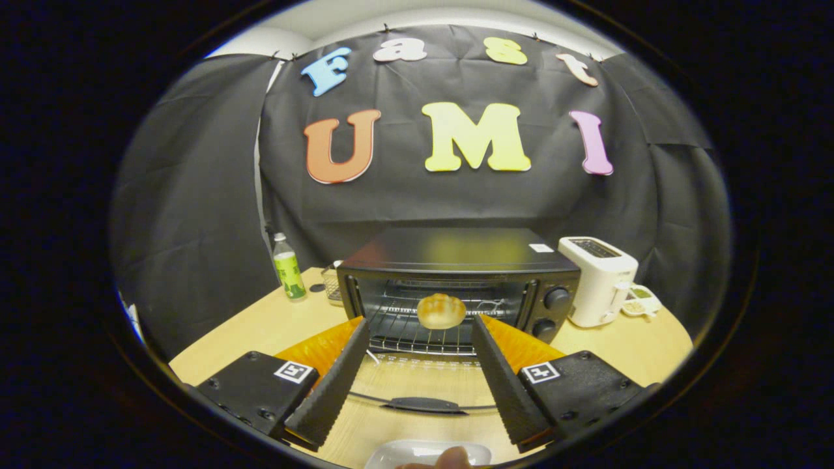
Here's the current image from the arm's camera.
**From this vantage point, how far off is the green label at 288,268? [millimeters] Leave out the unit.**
424

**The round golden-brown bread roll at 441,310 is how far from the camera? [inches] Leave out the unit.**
11.1

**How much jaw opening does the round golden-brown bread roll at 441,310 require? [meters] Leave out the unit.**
0.074

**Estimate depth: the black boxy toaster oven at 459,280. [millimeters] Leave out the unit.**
238

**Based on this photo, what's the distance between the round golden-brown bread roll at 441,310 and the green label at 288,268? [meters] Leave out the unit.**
0.380

